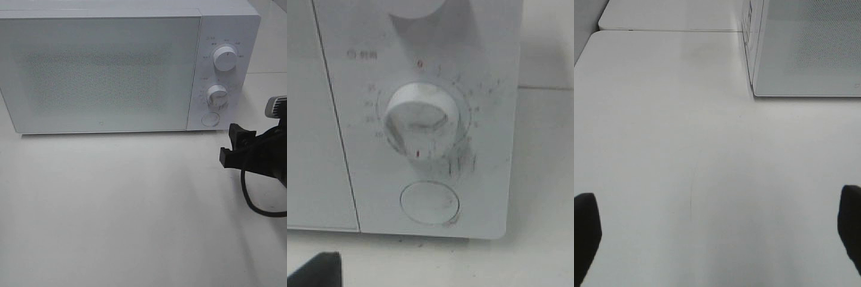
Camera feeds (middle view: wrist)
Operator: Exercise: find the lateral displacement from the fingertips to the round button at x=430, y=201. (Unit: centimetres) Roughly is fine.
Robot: 2 centimeters to the left.
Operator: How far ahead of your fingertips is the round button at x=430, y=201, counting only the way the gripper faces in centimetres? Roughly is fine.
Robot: 14 centimeters.
